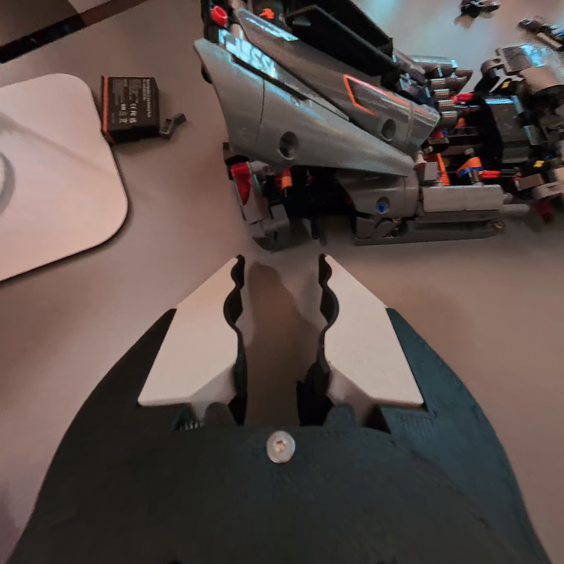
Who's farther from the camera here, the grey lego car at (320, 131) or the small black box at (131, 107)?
The small black box, I'd say.
